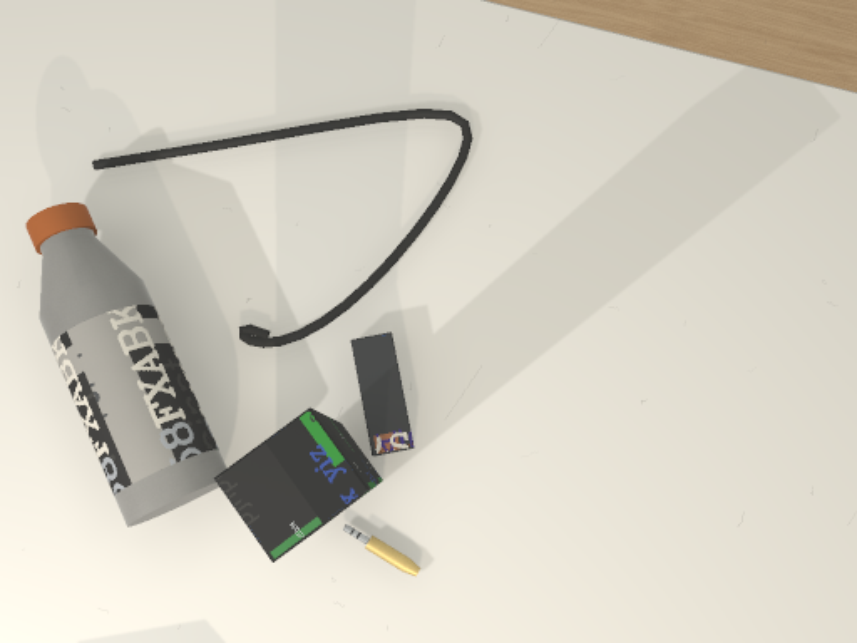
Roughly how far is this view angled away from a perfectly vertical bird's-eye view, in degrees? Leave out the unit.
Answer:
9
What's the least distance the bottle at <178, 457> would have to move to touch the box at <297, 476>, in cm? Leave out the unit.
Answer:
1.8
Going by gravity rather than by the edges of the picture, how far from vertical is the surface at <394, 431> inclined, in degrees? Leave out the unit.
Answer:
90
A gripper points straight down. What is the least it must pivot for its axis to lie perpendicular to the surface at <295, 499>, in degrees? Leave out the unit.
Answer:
0
